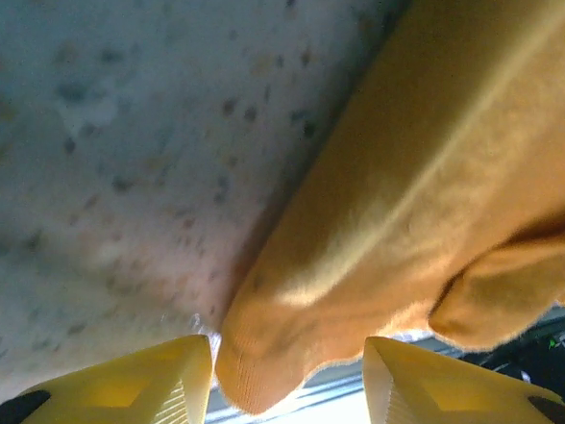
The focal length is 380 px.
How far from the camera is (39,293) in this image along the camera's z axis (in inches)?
2.43

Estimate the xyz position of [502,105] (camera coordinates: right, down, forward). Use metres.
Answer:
(0.039, -0.019, 0.066)

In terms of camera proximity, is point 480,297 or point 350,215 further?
point 480,297

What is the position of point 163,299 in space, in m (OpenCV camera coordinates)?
(-0.025, 0.018, 0.077)

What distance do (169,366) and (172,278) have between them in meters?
0.017

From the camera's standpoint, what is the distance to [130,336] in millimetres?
84

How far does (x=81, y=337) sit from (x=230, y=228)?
4.2cm

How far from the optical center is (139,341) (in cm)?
8.8

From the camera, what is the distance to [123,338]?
84 mm

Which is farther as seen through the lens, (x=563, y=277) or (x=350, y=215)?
(x=563, y=277)

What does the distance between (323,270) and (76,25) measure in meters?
0.055

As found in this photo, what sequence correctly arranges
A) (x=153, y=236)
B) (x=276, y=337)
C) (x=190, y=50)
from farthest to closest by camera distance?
(x=276, y=337) > (x=153, y=236) > (x=190, y=50)

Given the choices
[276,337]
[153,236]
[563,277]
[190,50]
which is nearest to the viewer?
[190,50]

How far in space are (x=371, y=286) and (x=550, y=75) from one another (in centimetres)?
6.0

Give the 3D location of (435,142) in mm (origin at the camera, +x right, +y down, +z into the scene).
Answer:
(24, -11, 59)

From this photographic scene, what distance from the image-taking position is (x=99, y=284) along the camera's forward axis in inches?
2.58

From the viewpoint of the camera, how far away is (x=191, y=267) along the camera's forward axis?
7.2cm

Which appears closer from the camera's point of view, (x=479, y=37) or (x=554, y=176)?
(x=479, y=37)

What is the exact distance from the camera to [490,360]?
35.7 centimetres

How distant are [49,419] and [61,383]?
0.010 m

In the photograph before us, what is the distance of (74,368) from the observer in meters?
0.087

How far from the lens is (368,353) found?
0.276ft

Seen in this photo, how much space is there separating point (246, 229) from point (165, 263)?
16 mm
